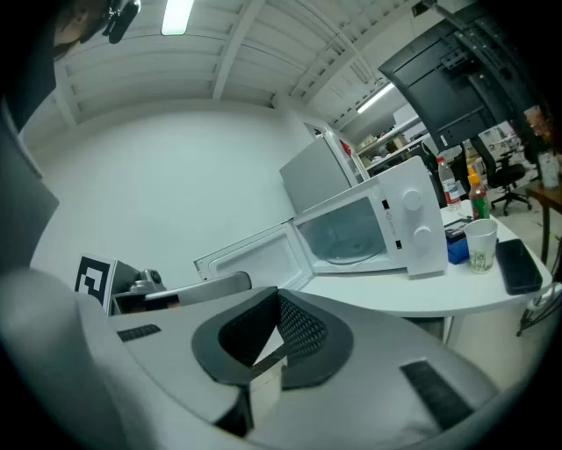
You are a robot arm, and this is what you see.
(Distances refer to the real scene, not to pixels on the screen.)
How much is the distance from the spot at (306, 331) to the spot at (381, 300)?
29.6 centimetres
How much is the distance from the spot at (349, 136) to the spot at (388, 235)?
383.0 centimetres
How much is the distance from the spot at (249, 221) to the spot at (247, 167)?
53.9 centimetres
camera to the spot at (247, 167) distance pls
120.1 centimetres
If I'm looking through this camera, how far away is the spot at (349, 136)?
292.2 centimetres
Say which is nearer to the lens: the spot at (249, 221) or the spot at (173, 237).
The spot at (173, 237)
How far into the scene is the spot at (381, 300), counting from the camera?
23.4 centimetres
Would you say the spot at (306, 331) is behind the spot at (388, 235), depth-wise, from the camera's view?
No
